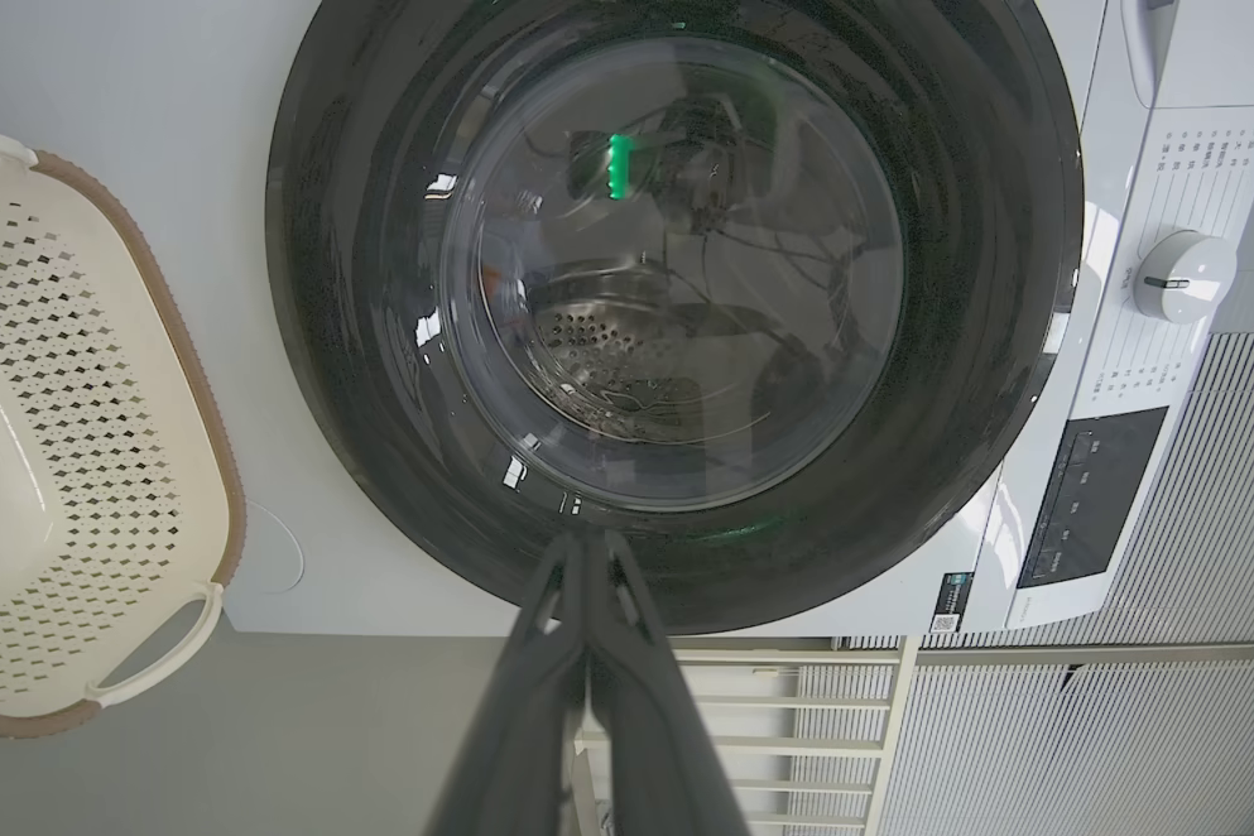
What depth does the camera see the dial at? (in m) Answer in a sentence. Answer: Relative to the camera, the dial sits at a depth of 0.331 m.
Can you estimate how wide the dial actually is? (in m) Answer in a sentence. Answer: The dial has a width of 0.048 m.
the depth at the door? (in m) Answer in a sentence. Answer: The door is at a depth of 0.369 m.
